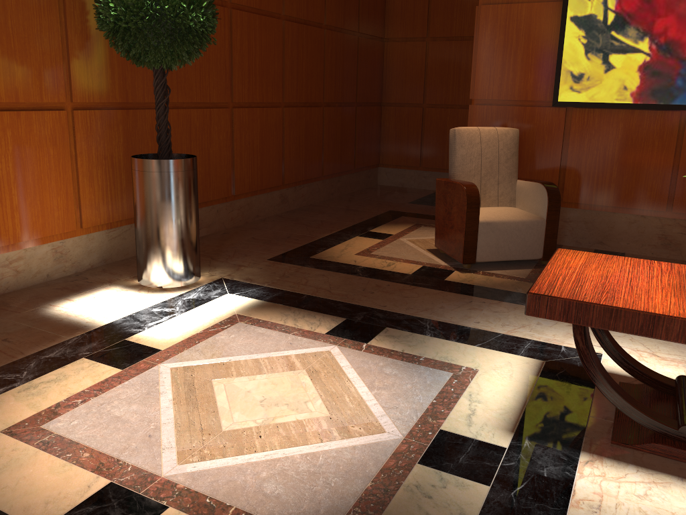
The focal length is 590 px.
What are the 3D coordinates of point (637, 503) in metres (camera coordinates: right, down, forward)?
(0.89, 0.82, 1.80)

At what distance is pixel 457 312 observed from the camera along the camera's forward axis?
3347mm

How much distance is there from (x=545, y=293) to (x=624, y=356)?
2.17 feet

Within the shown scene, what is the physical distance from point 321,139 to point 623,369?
14.4 feet

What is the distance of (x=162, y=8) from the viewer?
3211mm

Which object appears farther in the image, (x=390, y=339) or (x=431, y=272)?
(x=431, y=272)

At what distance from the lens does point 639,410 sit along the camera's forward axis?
6.85 ft

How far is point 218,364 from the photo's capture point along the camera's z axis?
264 centimetres

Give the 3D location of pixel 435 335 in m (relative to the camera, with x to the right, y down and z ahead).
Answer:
(0.47, 0.52, 3.02)

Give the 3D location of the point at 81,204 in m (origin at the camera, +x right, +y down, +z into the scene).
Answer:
(-1.68, -0.19, 3.82)

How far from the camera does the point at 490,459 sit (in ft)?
6.54

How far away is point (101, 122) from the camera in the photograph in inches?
153

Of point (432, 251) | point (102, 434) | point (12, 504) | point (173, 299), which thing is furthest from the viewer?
point (432, 251)

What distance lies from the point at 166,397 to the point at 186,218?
1498 mm

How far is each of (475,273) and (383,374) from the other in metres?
1.72

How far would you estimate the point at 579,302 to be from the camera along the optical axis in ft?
6.46

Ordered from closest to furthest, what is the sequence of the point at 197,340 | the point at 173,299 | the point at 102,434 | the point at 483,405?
the point at 102,434 < the point at 483,405 < the point at 197,340 < the point at 173,299

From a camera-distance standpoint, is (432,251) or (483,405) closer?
(483,405)

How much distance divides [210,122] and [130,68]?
0.90 metres

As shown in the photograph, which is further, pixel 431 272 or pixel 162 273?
pixel 431 272

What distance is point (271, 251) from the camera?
4551 millimetres

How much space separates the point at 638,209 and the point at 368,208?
2.65 meters

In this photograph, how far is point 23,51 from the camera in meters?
3.34
